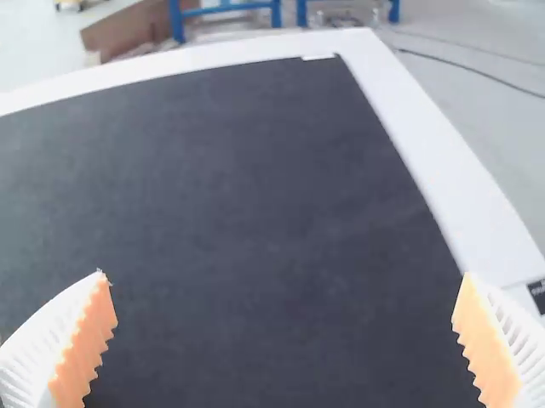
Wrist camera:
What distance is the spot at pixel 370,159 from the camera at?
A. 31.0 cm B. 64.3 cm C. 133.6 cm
B
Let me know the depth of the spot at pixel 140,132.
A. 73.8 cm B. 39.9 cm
A
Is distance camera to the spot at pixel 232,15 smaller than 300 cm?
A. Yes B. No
B
